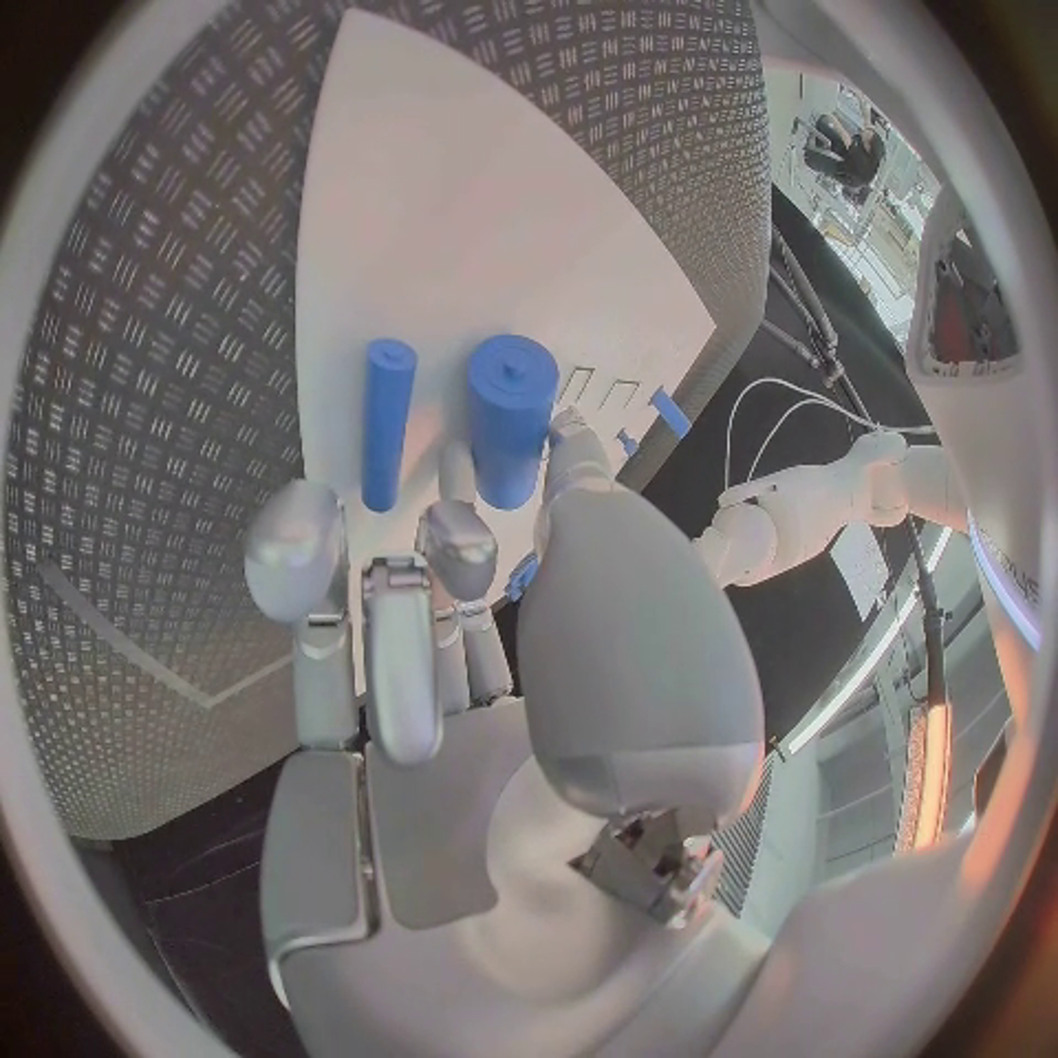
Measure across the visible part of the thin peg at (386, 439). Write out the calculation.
True size: about 4.9 cm
Edge pixels: (383, 512), (392, 341)
Size in the image = sqrt((392 - 383)^2 + (512 - 341)^2) = 171 px
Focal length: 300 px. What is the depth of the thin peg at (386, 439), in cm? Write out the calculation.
Distance = focal length * true size / size in the image = 300 * 4.9 / 171 = 8.6 cm
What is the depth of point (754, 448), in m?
0.617
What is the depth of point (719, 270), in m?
0.188
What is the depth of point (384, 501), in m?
0.100
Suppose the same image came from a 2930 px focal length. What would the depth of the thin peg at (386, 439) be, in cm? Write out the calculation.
Distance = focal length * true size / size in the image = 2930 * 4.9 / 171 = 84.0 cm
